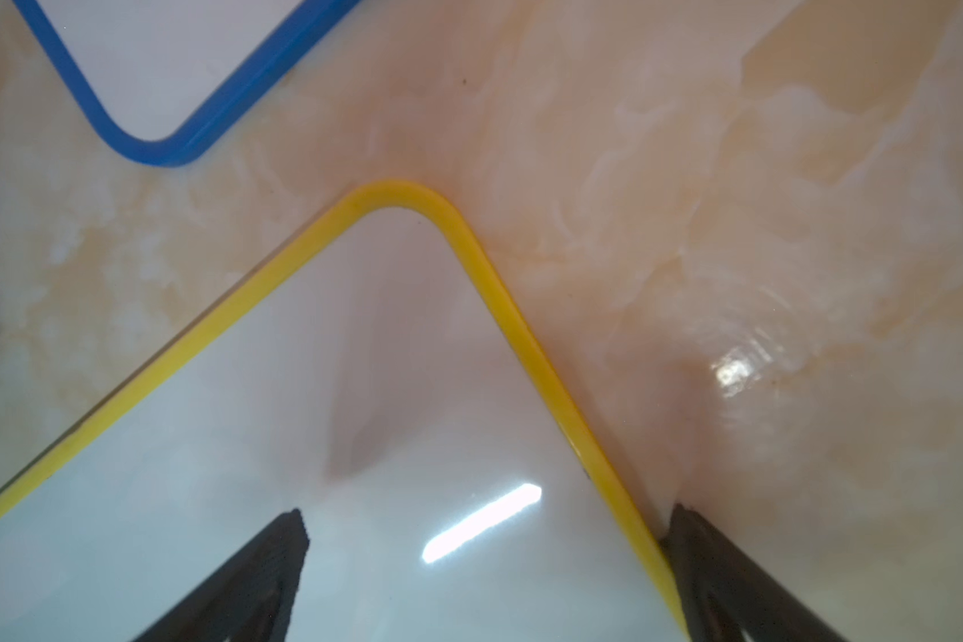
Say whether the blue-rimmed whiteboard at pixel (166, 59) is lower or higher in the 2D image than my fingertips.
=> higher
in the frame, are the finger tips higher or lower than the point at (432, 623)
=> higher
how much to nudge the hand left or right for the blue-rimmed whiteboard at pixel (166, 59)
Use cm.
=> left 8.0cm
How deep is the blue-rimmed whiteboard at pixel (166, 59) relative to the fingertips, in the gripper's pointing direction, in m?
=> approx. 0.051m
